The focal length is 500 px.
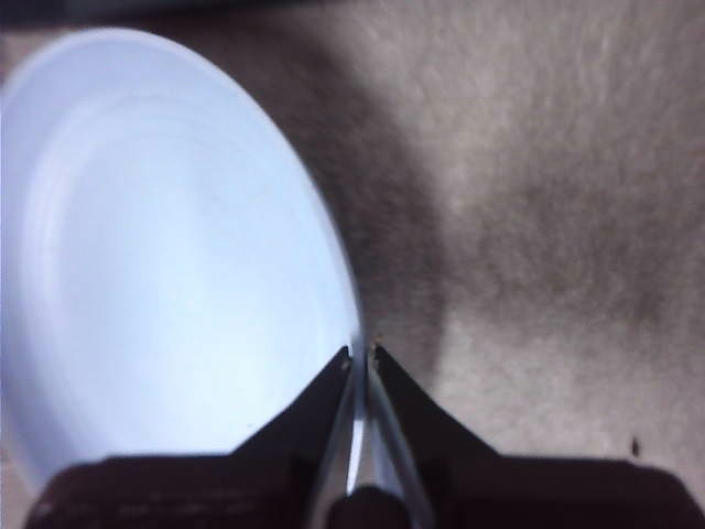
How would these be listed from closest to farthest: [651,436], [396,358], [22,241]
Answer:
1. [651,436]
2. [396,358]
3. [22,241]

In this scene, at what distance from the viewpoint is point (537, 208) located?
13.7 centimetres

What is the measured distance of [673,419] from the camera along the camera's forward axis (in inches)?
5.10

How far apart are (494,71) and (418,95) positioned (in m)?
0.022

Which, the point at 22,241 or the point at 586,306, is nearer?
the point at 586,306

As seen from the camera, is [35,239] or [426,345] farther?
[35,239]

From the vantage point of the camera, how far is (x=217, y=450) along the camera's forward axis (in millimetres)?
186

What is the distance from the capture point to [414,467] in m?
0.076

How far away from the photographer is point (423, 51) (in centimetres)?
14.5

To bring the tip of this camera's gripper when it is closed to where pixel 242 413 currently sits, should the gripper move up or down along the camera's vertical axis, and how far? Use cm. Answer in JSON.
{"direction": "down", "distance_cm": 2.5}

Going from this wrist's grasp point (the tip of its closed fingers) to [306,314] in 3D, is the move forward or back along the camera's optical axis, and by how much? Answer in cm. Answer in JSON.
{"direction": "forward", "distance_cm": 3.8}

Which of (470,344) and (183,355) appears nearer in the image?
(470,344)

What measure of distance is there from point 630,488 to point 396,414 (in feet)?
0.146

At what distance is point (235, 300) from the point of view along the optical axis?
6.92 inches

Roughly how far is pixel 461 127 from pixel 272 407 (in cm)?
11.1

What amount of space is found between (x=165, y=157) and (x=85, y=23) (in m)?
0.075

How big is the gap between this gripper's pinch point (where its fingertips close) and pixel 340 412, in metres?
0.026

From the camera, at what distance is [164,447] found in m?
0.197

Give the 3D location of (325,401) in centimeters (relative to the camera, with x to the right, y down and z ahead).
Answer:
(-0.7, 2.7, 9.7)

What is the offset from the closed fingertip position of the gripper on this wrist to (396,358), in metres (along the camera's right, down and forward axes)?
(0.010, 0.002, 0.038)

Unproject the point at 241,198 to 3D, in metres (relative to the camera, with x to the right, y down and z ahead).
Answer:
(-0.040, -0.022, 0.167)

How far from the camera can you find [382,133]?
154mm

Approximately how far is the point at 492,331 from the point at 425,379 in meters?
0.027

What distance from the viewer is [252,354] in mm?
175

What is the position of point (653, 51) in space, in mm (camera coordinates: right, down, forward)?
(71, -52, 121)

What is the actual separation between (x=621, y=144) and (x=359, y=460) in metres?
0.123

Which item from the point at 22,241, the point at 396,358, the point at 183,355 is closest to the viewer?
the point at 396,358
